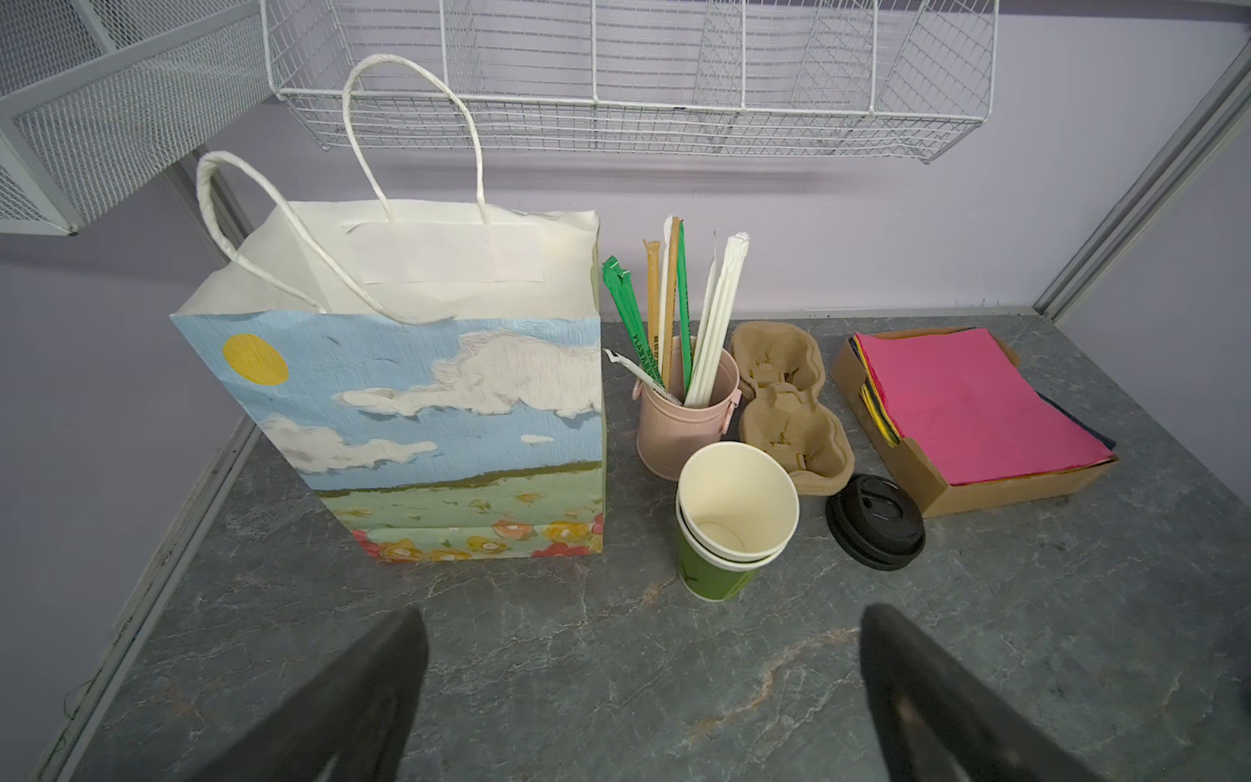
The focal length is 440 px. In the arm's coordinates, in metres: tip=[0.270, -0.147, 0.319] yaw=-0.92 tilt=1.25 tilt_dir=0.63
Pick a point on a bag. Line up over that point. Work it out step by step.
Bag: pixel (393, 327)
Where the gripper would land: below the picture
Error right in the picture ≈ -0.116 m
Error up in the picture ≈ 0.148 m
Picture right, in the arm's axes = (cos(yaw), sin(yaw)) = (cos(-0.92), sin(-0.92)) = (0.606, -0.796)
Picture up, in the arm's axes = (-sin(yaw), cos(yaw)) = (0.796, 0.606)
Move = error right * picture right + error up * picture up = -0.116 * (0.606, -0.796) + 0.148 * (0.796, 0.606) = (0.048, 0.182) m
Target = tip + move = (0.270, -0.147) + (0.048, 0.182) = (0.318, 0.035) m
Length of the move = sqrt(0.048^2 + 0.182^2) = 0.188 m
Lined up to begin with (within 0.02 m)? 0.188 >= 0.02, so no
